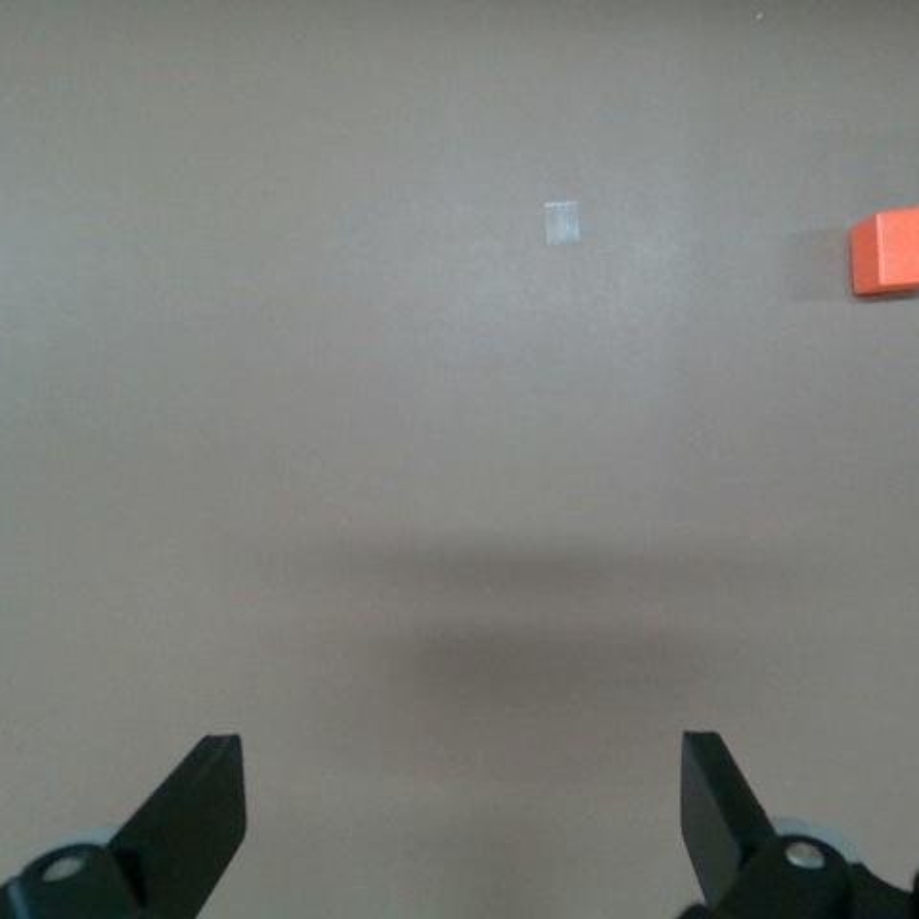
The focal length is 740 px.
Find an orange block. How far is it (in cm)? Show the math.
Location: (902, 249)
Opposite edges: (898, 210), (907, 290)
Size in pixels = √((907 - 898)² + (290 - 210)²) = 81 px
Physical size ≈ 5.3 cm
Distance from the camera = focal length · physical size / size in pixels = 740 · 5.3 / 81 = 48.4 cm
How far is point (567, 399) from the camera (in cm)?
56.5
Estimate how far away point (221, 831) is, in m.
0.139
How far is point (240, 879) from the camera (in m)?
0.629
